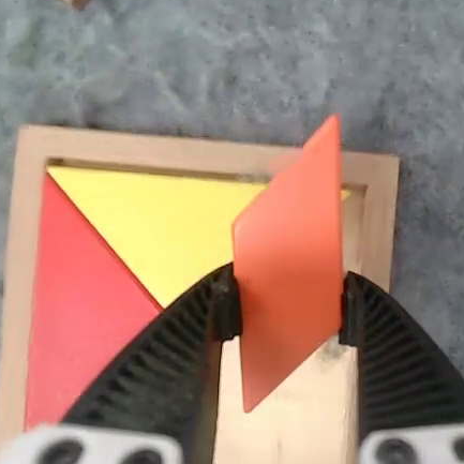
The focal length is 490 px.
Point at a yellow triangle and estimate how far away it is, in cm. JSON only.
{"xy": [165, 219], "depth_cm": 15.7}
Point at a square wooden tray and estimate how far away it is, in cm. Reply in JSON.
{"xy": [208, 146], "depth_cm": 16.1}
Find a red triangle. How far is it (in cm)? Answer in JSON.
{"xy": [79, 304], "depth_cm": 15.7}
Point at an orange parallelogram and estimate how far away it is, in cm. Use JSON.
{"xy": [294, 240], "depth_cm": 11.8}
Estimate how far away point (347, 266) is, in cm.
16.1
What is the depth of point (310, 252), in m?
0.12
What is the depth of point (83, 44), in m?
0.17
